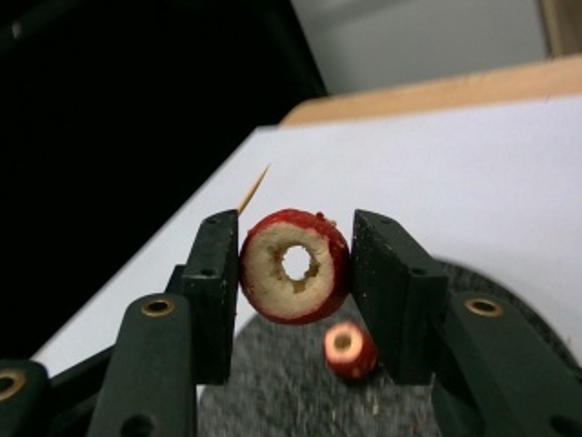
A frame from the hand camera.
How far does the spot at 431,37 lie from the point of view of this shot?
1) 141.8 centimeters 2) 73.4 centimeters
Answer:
1
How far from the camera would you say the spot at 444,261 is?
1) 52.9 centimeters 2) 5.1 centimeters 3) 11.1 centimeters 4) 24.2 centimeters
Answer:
4
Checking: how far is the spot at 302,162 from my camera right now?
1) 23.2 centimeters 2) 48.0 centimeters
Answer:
2
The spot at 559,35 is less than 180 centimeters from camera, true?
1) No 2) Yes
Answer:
2
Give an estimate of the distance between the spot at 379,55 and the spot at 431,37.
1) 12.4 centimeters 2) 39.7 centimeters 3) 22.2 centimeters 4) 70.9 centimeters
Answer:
3
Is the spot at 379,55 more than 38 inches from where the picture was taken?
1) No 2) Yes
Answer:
2
